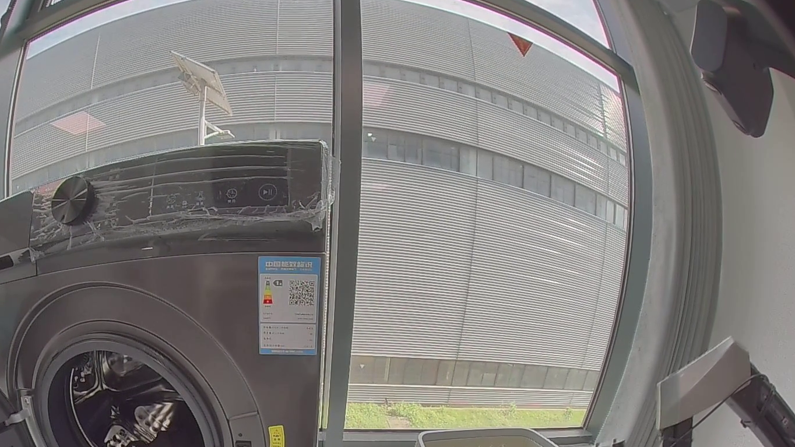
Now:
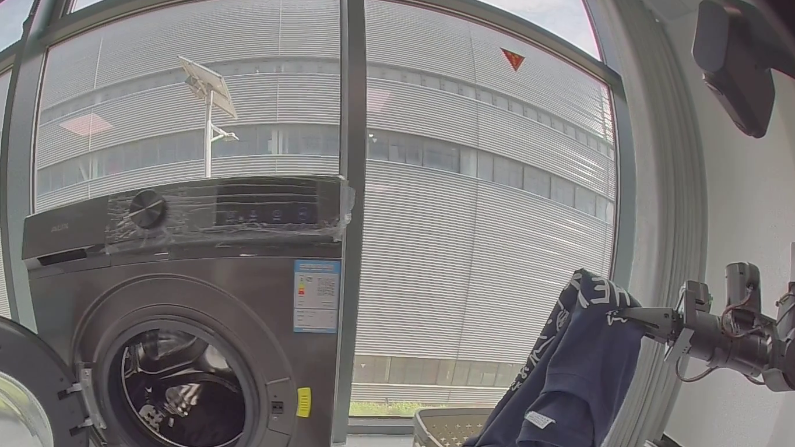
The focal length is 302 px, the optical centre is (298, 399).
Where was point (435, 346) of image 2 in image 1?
[438, 353]
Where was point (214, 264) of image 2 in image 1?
[154, 266]
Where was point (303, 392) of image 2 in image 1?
[275, 431]
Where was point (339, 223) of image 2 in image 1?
[319, 204]
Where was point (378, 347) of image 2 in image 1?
[376, 347]
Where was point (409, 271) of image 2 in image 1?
[410, 271]
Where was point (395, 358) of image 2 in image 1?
[394, 358]
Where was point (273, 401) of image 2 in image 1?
[238, 440]
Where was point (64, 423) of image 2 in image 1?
out of view
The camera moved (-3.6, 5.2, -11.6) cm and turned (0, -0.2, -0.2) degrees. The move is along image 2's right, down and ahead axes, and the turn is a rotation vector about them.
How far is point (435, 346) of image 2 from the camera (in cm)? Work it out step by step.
In image 1: (438, 353)
Lens distortion: too large to triangulate
Depth by eye ≈ 125.5 cm
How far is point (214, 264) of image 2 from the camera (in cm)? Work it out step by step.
In image 1: (154, 266)
Lens distortion: too large to triangulate
Depth by eye ≈ 42.5 cm
